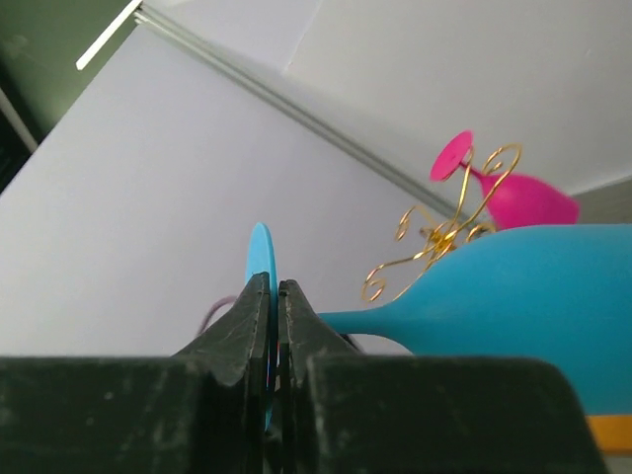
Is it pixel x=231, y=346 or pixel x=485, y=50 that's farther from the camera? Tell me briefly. Pixel x=485, y=50, I'd say.
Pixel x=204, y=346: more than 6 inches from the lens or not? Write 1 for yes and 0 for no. 0
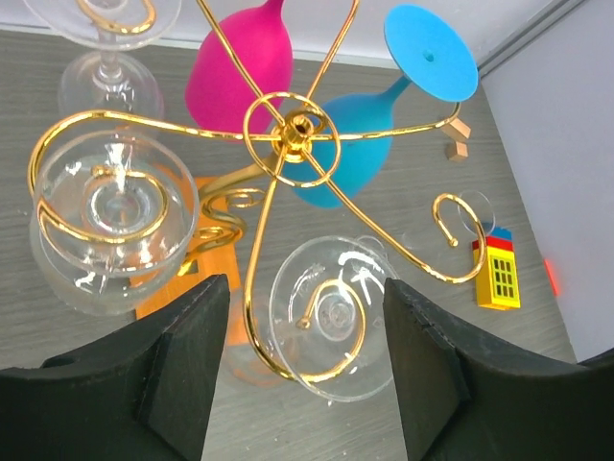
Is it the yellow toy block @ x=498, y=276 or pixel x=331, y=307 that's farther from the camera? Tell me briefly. The yellow toy block @ x=498, y=276, I'd say.
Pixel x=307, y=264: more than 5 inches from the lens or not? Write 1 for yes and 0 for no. 1
